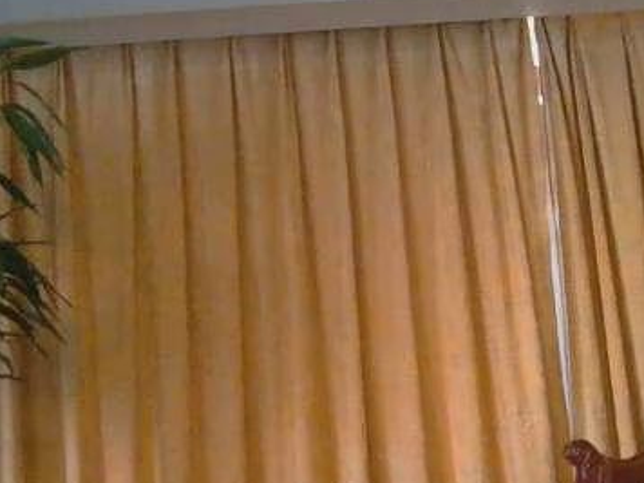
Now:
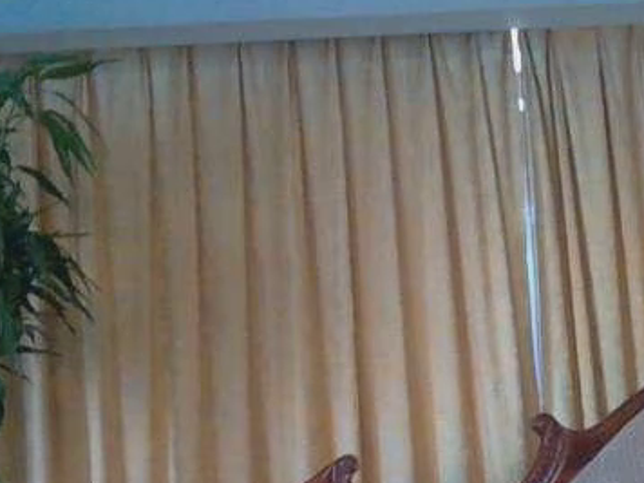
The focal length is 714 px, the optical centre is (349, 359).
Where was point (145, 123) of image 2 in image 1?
[128, 126]
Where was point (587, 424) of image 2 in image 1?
[625, 452]
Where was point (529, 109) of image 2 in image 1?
[549, 103]
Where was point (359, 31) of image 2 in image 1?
[360, 21]
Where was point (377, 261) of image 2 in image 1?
[384, 272]
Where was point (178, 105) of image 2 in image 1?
[163, 106]
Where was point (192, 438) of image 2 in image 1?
[181, 472]
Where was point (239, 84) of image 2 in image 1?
[231, 81]
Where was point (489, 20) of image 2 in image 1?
[502, 6]
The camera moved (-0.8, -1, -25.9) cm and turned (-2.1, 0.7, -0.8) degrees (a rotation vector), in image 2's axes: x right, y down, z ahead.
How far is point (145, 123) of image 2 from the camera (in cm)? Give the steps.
Match in image 1: (128, 126)
Lens distortion: small
Corrected for the turn = (128, 126) rotated by (2.1, -0.7, 0.8) degrees = (119, 93)
Shift in y = 93 − 123 = -30 px
Pixels from centre = 93 − 359 = -266 px
Depth = (focal length × move down − pixels from centre × move ahead) / shift = (714 × (-1) − (-266) × (-25.9)) / (-30) = (-714 − 6889.4) / (-30) = -7603.4 / (-30) = 253.4 cm
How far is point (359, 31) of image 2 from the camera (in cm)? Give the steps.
Match in image 1: (360, 21)
Lens distortion: small
Corrected for the turn = (360, 21) rotated by (2.1, -0.7, 0.8) degrees = (356, -11)
Shift in y = -11 − 31 = -42 px
Pixels from centre = -11 − 359 = -370 px
Depth = (focal length × move down − pixels from centre × move ahead) / shift = (714 × (-1) − (-370) × (-25.9)) / (-42) = (-714 − 9583) / (-42) = -10297 / (-42) = 245.2 cm
